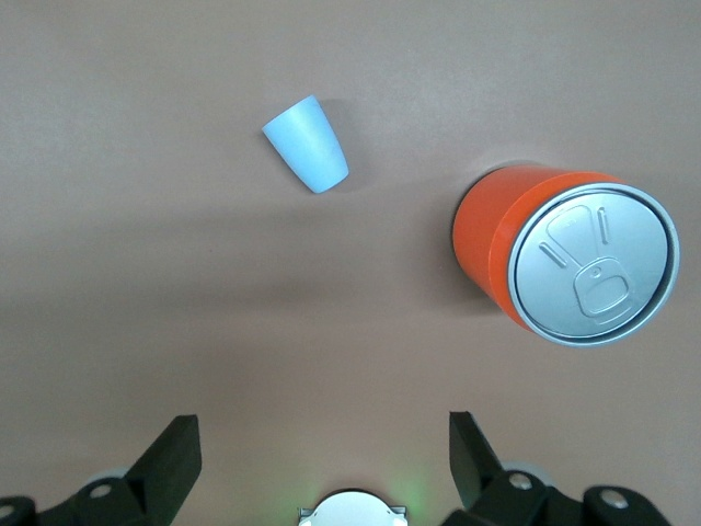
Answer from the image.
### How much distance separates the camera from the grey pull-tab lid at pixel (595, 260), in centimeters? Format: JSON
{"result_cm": 40.4}

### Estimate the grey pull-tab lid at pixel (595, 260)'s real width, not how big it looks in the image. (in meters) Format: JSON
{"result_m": 0.163}

